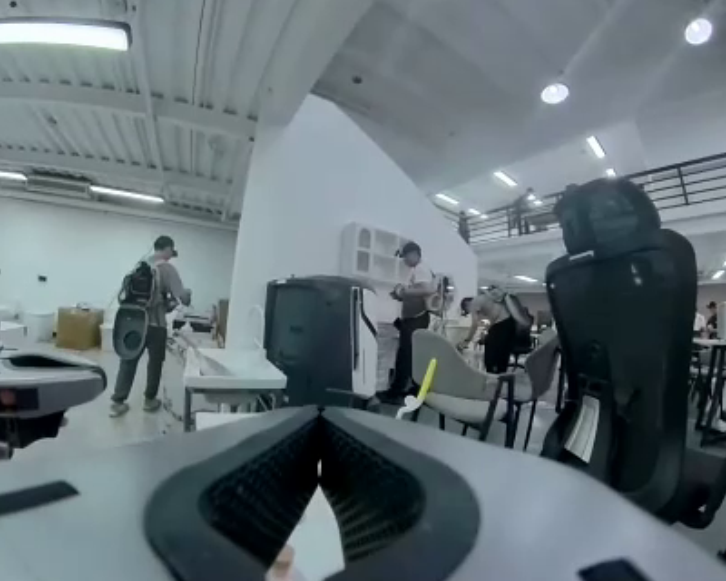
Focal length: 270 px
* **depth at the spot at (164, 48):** 47.8in.
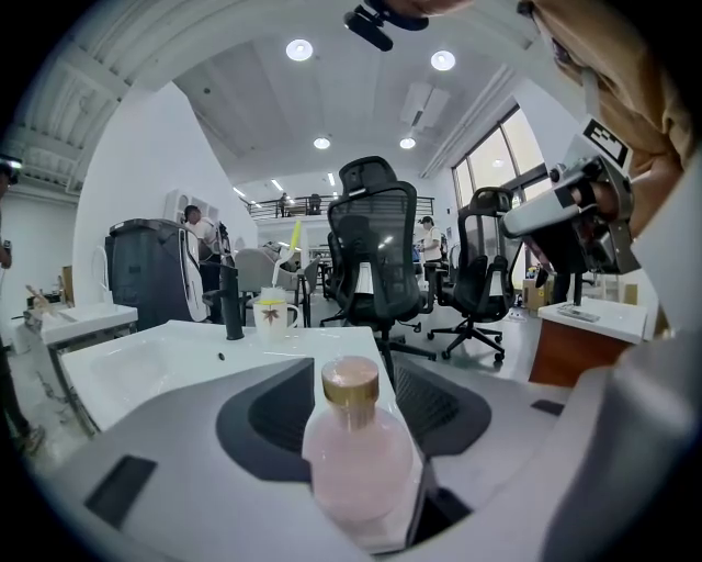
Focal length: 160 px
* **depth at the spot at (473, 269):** 36.1in.
